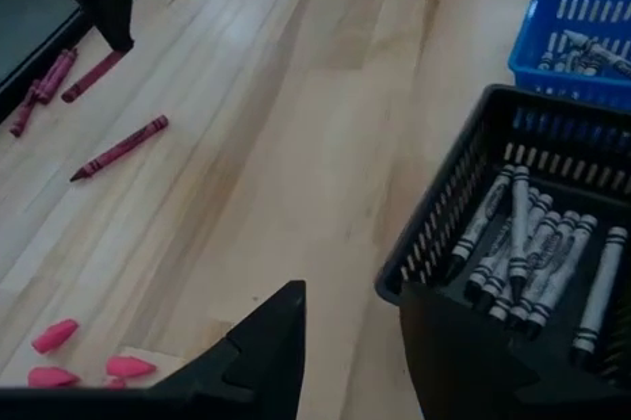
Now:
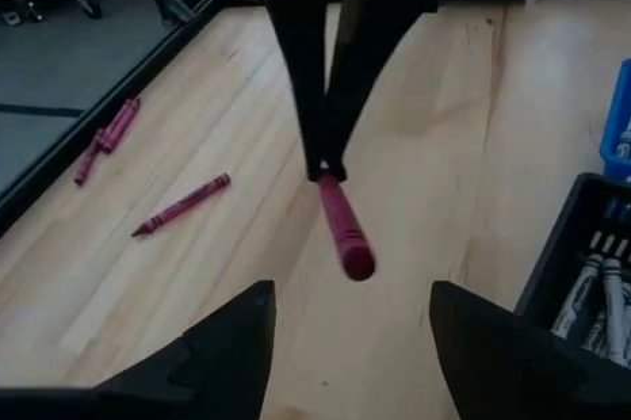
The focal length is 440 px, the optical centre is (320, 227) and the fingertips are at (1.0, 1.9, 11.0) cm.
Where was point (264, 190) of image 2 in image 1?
[202, 128]
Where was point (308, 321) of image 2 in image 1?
[239, 244]
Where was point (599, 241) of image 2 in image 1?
[511, 152]
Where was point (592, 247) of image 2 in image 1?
[506, 158]
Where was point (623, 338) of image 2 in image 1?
[525, 234]
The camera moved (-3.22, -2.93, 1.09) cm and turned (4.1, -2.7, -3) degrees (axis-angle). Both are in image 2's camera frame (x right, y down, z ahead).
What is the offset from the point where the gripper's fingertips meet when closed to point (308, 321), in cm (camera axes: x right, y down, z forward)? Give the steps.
In image 1: (239, 244)
Lens distortion: small
Without the rotation = (239, 244) rotated by (-4.1, 2.7, 3) degrees = (258, 272)
Parallax in x = 258 - 308 = -50 px
Pixels from centre = 258 - 320 = -62 px
Depth = (focal length · move right - pixels from centre · move ahead) / parallax = (440 · (-3.22) - (-62) · 1.09) / (-50) = (-1416.8 - (-67.58)) / (-50) = -1349.22 / (-50) = 27.0 cm
Right of the camera = (x - centre x) · depth / focal length = (308 - 320) · 27.0 / 440 = -0.7 cm
Down from the camera = (y - centre y) · depth / focal length = (321 - 227) · 27.0 / 440 = 5.8 cm
Offset = (right, down, depth) - fingertips = (-0.7, 5.8, 27.0) - (1.0, 1.9, 11.0) = (-1.7, 3.9, 16.0) cm
Between the fingers? no
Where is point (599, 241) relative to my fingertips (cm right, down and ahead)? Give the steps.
In image 1: (511, 152)
Lens distortion: small
Without the rotation = (511, 152) rotated by (-4.1, 2.7, 3) degrees = (537, 193)
Parallax in x = 537 - 599 = -62 px
Pixels from centre = 537 - 320 = 217 px
Depth = (focal length · move right - pixels from centre · move ahead) / parallax = (440 · (-3.22) - 217 · 1.09) / (-62) = (-1416.8 - 236.53) / (-62) = -1653.33 / (-62) = 26.7 cm
Right of the camera = (x - centre x) · depth / focal length = (599 - 320) · 26.7 / 440 = 16.9 cm
Down from the camera = (y - centre y) · depth / focal length = (241 - 227) · 26.7 / 440 = 0.8 cm
Offset = (right, down, depth) - fingertips = (16.9, 0.8, 26.7) - (1.0, 1.9, 11.0) = (15.9, -1.1, 15.7) cm
Between the fingers? no
